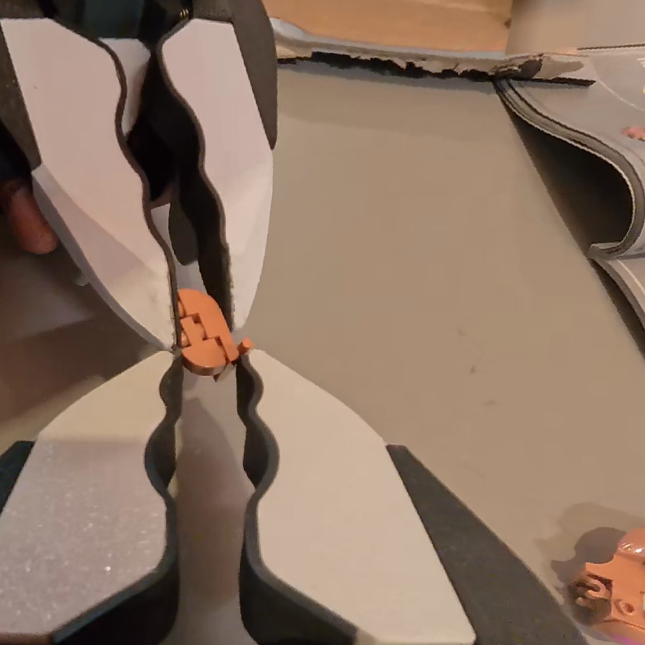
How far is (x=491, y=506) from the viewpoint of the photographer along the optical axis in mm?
213

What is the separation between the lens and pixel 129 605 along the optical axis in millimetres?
59

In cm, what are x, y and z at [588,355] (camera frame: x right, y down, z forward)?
(11.5, 1.9, 26.4)

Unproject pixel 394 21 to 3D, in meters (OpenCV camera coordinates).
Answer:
(0.038, -0.185, 0.370)

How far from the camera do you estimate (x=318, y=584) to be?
0.067 metres

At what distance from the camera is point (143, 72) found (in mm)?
168

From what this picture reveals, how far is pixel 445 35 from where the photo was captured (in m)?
0.372

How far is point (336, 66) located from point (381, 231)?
0.125 meters

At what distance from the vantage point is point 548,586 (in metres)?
0.201

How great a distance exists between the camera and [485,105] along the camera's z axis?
0.347m

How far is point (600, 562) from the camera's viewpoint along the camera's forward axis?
0.211 meters

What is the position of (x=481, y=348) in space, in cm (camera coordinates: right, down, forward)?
(6.8, 1.5, 25.3)

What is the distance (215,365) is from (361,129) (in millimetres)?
220

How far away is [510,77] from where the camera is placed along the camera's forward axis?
1.165 feet
